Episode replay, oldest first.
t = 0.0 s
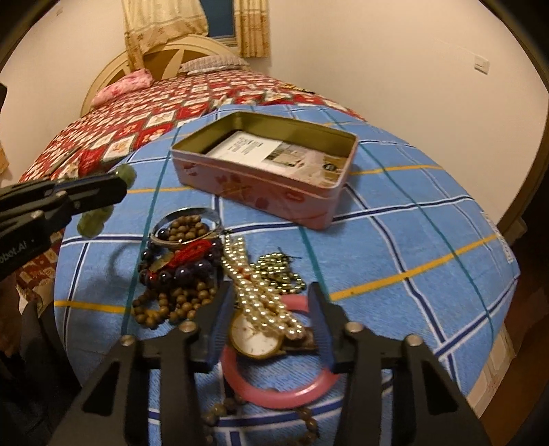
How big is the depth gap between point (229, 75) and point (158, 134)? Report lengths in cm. 72.6 centimetres
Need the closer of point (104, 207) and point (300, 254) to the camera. point (104, 207)
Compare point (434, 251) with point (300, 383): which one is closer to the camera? point (300, 383)
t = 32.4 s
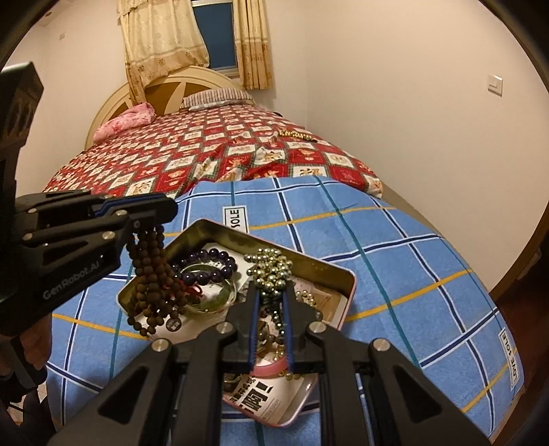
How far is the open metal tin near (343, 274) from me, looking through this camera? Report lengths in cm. 18.9 centimetres
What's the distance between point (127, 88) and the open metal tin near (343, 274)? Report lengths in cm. 239.3 centimetres
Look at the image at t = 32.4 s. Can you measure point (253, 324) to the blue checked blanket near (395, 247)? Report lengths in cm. 23.6 centimetres
